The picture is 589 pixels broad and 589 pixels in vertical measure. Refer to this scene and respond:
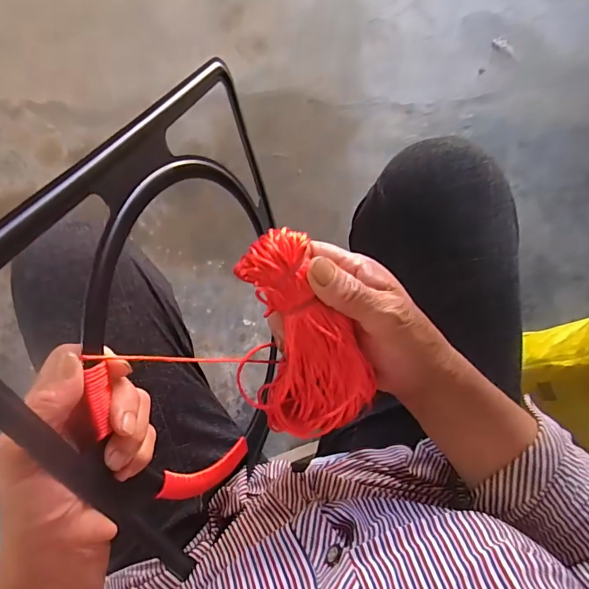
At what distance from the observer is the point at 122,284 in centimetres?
38.0

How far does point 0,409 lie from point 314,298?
0.181 meters

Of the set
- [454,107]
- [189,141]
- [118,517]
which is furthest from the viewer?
[454,107]

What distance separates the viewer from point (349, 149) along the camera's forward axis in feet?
2.889

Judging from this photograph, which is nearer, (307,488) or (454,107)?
(307,488)

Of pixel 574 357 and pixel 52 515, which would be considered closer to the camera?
pixel 52 515

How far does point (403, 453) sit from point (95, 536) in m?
0.266

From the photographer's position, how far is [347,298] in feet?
0.874

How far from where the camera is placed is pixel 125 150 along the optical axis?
0.853 ft

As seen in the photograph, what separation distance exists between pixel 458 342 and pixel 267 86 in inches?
29.05

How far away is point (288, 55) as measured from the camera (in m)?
0.960

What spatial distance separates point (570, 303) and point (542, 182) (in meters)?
0.250

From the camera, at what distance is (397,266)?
0.461m

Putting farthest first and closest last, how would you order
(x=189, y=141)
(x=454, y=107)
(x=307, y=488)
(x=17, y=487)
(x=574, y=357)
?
(x=454, y=107) → (x=189, y=141) → (x=574, y=357) → (x=307, y=488) → (x=17, y=487)

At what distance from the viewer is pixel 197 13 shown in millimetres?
971

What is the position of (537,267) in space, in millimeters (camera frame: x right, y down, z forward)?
(476, -39, 916)

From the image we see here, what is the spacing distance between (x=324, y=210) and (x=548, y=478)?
2.107 ft

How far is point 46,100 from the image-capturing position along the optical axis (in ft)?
2.867

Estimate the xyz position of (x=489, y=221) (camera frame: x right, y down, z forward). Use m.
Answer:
(0.171, -0.059, 0.414)

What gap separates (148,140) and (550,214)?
2.780 feet

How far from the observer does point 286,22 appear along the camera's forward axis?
97.5 centimetres

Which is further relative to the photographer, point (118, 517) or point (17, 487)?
point (118, 517)

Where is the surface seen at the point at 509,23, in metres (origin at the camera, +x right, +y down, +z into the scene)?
(0.436, -0.546, 1.028)
